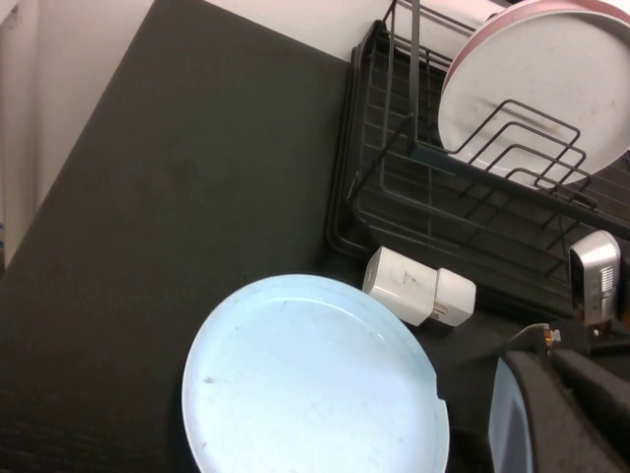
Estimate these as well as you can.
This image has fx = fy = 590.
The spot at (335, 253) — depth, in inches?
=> 20.4 in.
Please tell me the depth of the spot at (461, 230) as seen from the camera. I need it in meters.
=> 0.563 m.
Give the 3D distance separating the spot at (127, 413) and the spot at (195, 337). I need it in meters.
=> 0.070 m.
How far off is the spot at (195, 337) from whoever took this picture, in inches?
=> 16.6 in.
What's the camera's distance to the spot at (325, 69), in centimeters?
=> 67.8 cm.
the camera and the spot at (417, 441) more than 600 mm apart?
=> No.
